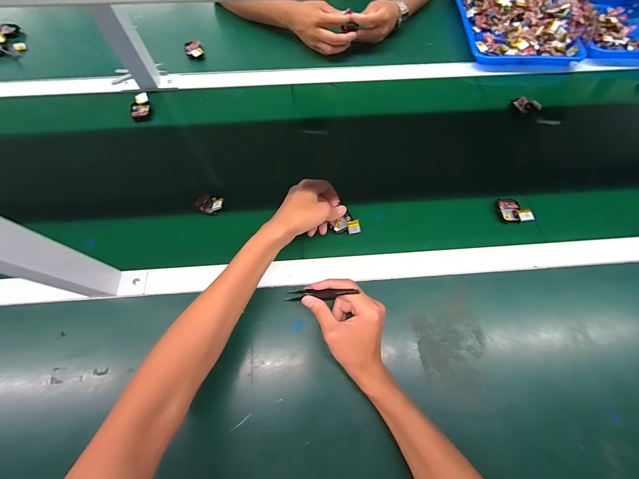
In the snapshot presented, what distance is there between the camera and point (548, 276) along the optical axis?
45.5 cm

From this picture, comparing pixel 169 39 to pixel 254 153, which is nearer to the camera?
pixel 169 39

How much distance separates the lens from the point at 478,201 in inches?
19.73

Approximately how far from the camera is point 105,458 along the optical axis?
232 millimetres

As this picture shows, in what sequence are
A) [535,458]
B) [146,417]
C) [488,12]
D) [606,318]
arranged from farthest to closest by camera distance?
[488,12] → [606,318] → [535,458] → [146,417]

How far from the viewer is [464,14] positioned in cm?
66.3

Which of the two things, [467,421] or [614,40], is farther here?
[614,40]

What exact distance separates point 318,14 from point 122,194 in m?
0.541

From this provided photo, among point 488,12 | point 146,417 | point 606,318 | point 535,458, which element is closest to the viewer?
point 146,417

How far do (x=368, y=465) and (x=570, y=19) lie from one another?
96.5 cm

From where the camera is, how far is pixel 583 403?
0.385 metres

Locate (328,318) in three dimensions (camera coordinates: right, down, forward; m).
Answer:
(0.011, 0.102, 0.364)

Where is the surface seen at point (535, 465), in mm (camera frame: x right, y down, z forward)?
(286, 299, 375)

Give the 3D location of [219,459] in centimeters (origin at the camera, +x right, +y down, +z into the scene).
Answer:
(-12.4, 27.2, 35.2)

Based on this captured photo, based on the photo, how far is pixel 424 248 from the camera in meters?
0.476

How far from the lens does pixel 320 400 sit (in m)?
0.381

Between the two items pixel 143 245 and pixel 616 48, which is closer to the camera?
pixel 143 245

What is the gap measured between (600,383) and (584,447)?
0.089 meters

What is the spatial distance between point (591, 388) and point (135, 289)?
2.207ft

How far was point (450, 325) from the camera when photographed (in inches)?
16.48

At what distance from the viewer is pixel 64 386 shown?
15.24 inches

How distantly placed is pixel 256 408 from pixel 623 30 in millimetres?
1067

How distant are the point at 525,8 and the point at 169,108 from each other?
0.858 m
